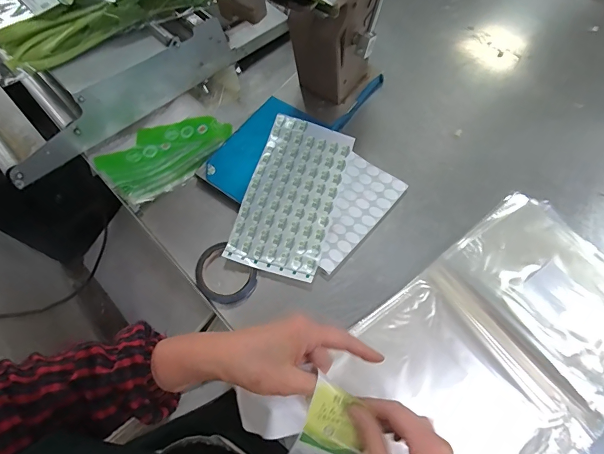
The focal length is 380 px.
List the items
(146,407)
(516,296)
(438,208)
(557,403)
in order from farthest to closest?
(438,208) → (516,296) → (557,403) → (146,407)

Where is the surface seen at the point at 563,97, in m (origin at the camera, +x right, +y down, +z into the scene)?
(0.487, -0.241, 0.702)

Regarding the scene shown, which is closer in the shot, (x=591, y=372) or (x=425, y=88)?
(x=591, y=372)

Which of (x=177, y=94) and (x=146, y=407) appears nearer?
(x=146, y=407)

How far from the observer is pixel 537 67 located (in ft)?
2.44

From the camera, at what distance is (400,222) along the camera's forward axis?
60.4cm

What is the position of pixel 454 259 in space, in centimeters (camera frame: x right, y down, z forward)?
(21.7, 4.6, 53.5)

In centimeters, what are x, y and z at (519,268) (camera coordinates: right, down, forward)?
(30.6, 5.8, 53.0)

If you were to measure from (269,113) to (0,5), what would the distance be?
16.29 inches

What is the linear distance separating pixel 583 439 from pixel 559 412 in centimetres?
4.5

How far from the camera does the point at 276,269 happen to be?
56.0 cm

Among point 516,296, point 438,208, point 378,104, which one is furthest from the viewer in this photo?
point 378,104

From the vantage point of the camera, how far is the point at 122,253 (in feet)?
3.77

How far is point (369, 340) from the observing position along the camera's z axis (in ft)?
1.68

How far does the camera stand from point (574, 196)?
617mm

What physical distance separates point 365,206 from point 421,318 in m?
0.19

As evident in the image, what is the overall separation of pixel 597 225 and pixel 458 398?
371mm

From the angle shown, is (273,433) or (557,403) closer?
(273,433)

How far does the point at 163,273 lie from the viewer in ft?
3.92

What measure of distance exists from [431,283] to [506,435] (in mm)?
196

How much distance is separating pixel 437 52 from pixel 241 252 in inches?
22.16

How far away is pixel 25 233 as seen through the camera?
40.66 inches

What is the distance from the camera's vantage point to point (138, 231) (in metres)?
1.15
